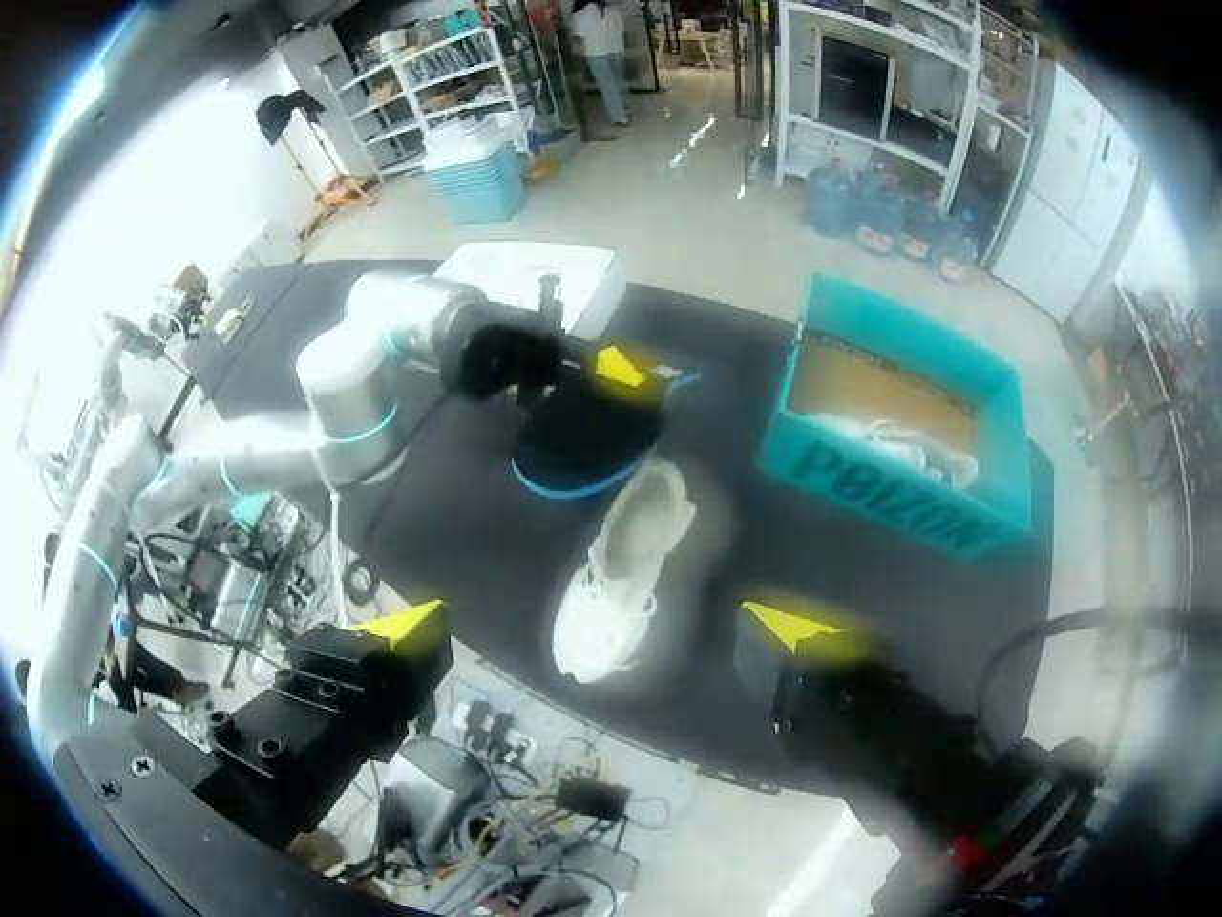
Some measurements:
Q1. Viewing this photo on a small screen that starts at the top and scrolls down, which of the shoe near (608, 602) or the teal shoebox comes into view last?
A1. The shoe.

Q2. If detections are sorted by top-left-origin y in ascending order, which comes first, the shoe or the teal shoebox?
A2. The teal shoebox.

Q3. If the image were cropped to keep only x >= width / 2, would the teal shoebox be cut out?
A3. No.

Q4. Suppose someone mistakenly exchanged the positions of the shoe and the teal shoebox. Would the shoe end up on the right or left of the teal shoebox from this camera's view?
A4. Right.

